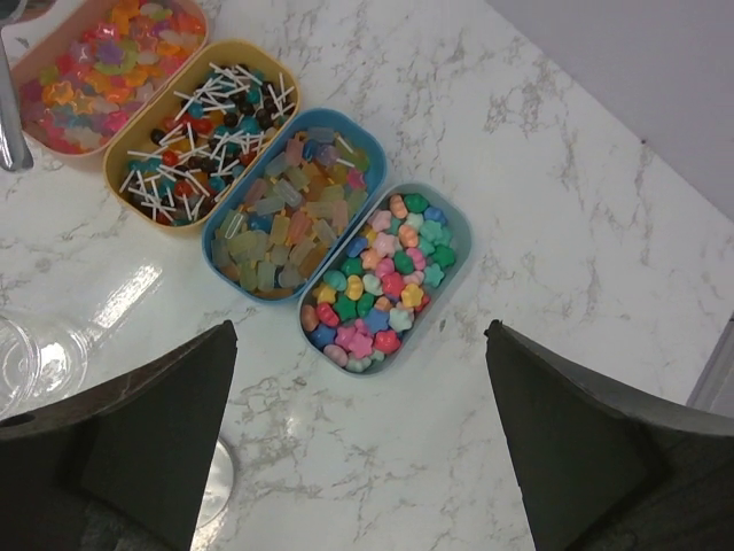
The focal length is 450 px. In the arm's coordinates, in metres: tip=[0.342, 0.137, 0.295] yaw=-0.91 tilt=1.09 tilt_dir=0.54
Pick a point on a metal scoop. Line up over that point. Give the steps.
Metal scoop: pixel (16, 160)
Going straight down, the gripper lands at: (299, 360)
Error right in the image ≈ -0.156 m
Error up in the image ≈ 0.095 m
Image right, in the arm's axes = (cos(yaw), sin(yaw)) = (cos(-0.91), sin(-0.91)) = (0.614, -0.790)
Image up, in the arm's axes = (-sin(yaw), cos(yaw)) = (0.790, 0.614)
Move = error right × image right + error up × image up = -0.156 × (0.614, -0.790) + 0.095 × (0.790, 0.614) = (-0.021, 0.182) m
Target = tip + move = (0.342, 0.137) + (-0.021, 0.182) = (0.321, 0.319) m
Distance to move = √((-0.021)² + 0.182²) = 0.183 m
Lined up already (within 0.02 m)? 0.183 ≥ 0.02, so no
